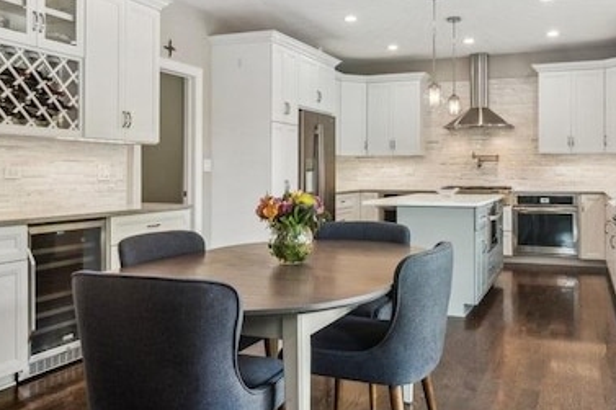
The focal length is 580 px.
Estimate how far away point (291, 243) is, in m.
2.32
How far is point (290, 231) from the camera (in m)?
2.32
